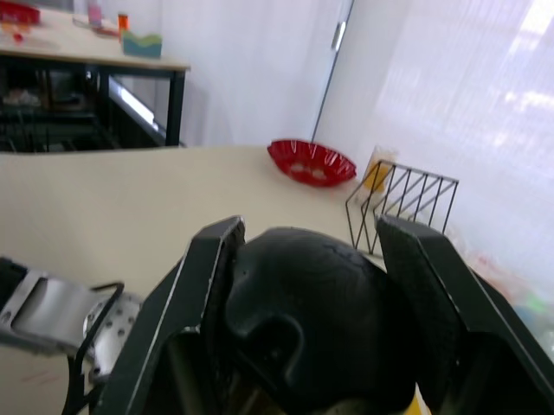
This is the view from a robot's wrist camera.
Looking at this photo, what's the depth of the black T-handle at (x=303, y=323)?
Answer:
That's 6.3 cm.
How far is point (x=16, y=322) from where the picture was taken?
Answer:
Estimated at 26.4 cm.
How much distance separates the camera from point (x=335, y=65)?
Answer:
Roughly 115.6 cm.
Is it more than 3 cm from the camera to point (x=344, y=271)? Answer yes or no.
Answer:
Yes.
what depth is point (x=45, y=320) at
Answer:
About 27.5 cm.
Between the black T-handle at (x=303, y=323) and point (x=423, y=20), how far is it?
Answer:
They're about 106.7 cm apart.
